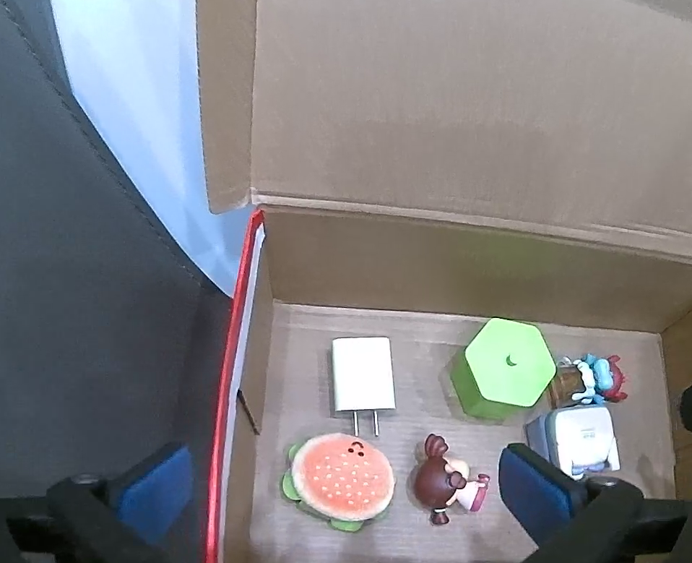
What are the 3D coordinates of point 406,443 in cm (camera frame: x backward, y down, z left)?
(-33.9, 10.5, -3.9)

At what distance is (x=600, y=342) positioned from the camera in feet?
1.16

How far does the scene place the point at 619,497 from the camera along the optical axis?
0.280 feet

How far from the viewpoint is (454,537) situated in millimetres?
316

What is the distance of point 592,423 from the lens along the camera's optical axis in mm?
312

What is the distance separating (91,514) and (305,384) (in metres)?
0.27

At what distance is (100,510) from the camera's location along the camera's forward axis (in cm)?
8.2

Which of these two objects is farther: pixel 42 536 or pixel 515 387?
pixel 515 387

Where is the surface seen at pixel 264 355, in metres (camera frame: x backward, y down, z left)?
(-0.326, 0.045, 0.050)

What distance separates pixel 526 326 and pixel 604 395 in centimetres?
7.7

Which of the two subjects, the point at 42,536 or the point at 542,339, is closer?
the point at 42,536

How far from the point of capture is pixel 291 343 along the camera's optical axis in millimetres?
361

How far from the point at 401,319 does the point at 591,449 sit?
0.521 feet

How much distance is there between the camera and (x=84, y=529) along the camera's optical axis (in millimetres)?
75

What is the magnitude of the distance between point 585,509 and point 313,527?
254 millimetres

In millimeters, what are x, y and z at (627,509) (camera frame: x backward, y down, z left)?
(-81, 40, -51)

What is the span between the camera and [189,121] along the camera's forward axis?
1.055 feet

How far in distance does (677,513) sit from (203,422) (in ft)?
0.91

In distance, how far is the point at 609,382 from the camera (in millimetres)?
333

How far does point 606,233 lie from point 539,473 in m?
0.22

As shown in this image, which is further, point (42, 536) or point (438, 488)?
point (438, 488)
